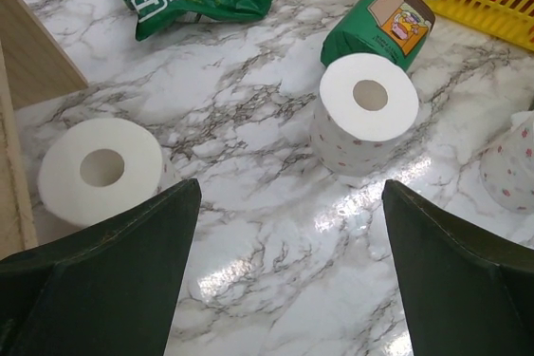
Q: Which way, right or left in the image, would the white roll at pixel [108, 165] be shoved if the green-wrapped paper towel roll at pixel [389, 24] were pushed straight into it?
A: left
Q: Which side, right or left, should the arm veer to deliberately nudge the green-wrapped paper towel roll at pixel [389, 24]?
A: right
